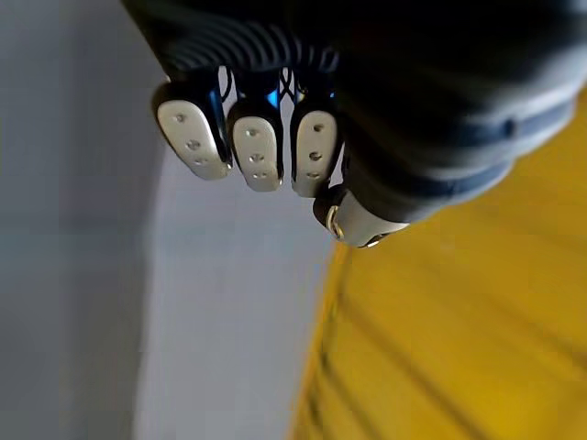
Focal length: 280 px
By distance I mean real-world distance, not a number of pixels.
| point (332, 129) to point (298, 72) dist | 2.1 centimeters |
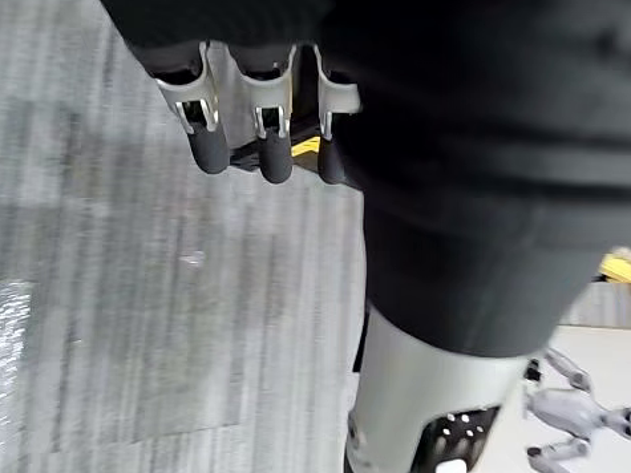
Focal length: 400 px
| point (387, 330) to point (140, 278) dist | 60.0 centimeters |
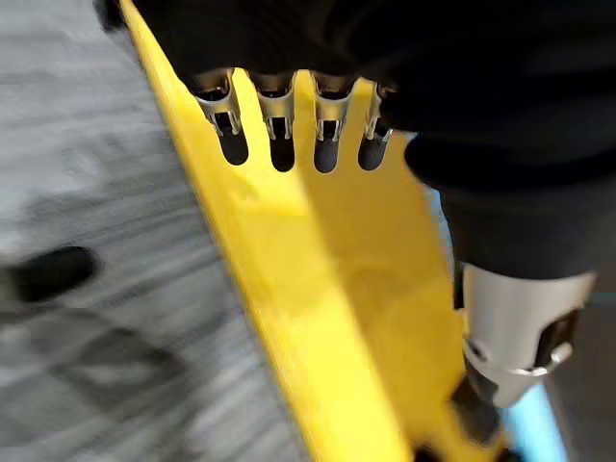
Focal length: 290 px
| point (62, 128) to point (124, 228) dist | 18.6 centimeters |
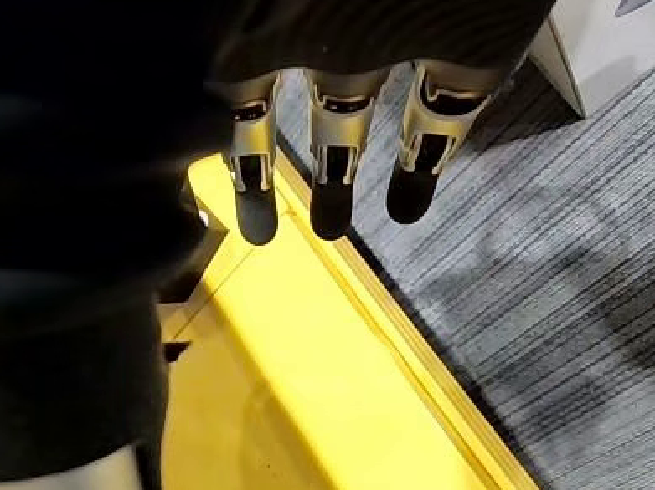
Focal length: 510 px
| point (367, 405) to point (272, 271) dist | 15.7 centimeters |
